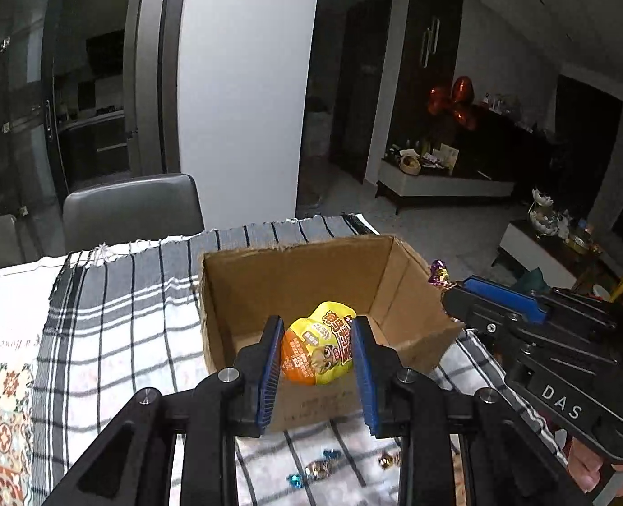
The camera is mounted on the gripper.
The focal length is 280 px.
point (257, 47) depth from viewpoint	0.948 metres.
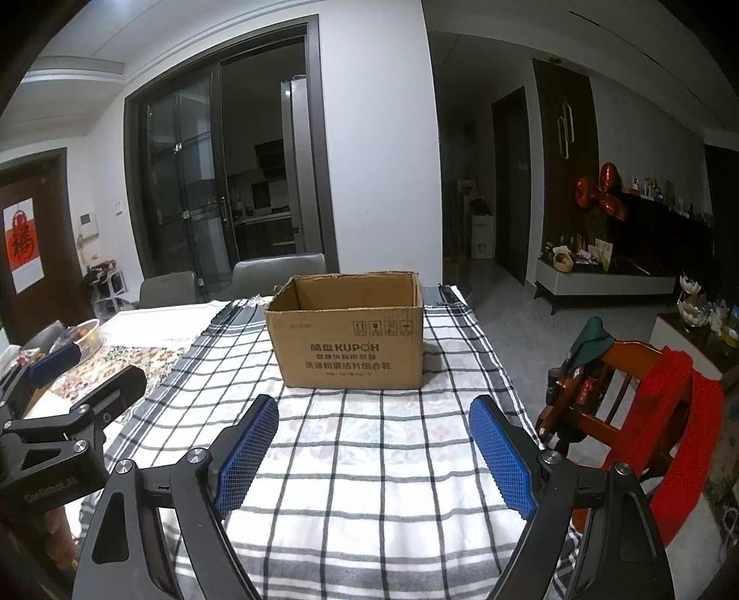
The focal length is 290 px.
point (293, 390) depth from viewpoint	0.469 metres.
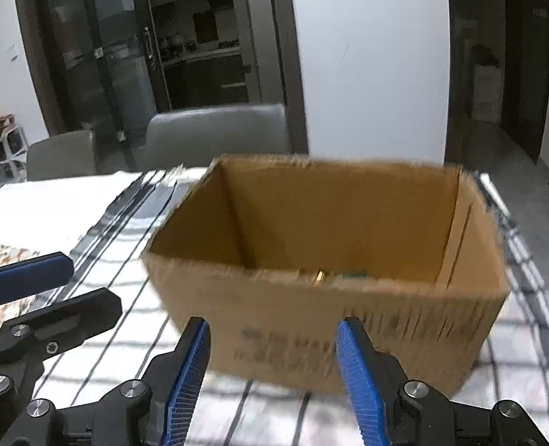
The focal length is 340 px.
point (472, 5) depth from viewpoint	2.376 metres.
